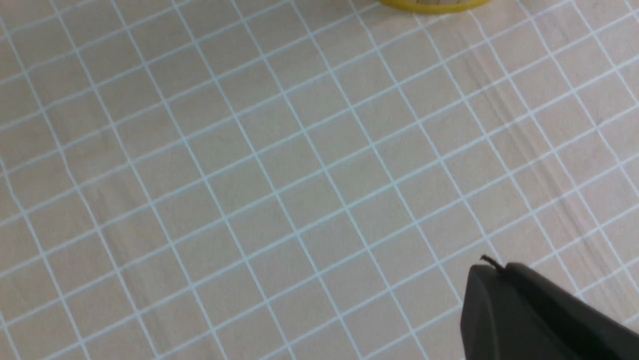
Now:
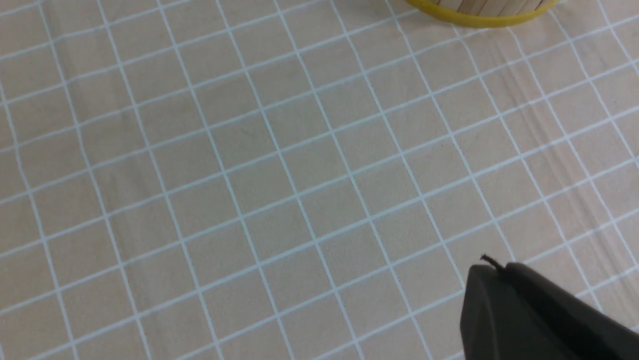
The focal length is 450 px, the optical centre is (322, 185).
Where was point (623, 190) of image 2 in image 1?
[586, 159]
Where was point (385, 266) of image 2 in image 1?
[363, 249]
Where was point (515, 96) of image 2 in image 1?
[478, 78]
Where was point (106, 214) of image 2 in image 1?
[97, 226]
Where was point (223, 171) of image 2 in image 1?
[204, 177]
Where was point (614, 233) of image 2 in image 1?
[577, 199]
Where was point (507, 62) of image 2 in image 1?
[469, 46]
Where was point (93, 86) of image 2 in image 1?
[73, 107]
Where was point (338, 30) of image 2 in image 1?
[302, 31]
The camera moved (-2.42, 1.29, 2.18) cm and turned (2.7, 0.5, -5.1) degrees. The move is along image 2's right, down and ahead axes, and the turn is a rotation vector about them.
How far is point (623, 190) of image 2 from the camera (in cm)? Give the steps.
Match in image 1: (586, 159)
Lens distortion: small
Corrected for the turn = (586, 159) rotated by (-2.7, -0.5, 5.1) degrees = (581, 204)
Parallax in x = 581 − 623 = -42 px
Pixels from centre = 581 − 322 = 259 px
Depth = (focal length × move right − pixels from centre × move ahead) ÷ parallax = (450 × (-2.42) − 259 × 2.18) ÷ (-42) = (-1089 − 564.62) ÷ (-42) = -1653.62 ÷ (-42) = 39.4 cm
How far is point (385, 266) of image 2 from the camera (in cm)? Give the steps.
Match in image 1: (363, 249)
Lens distortion: small
Corrected for the turn = (363, 249) rotated by (-2.7, -0.5, 5.1) degrees = (353, 274)
Parallax in x = 353 − 385 = -32 px
Pixels from centre = 353 − 322 = 31 px
Depth = (focal length × move right − pixels from centre × move ahead) ÷ parallax = (450 × (-2.42) − 31 × 2.18) ÷ (-32) = (-1089 − 67.58) ÷ (-32) = -1156.58 ÷ (-32) = 36.1 cm
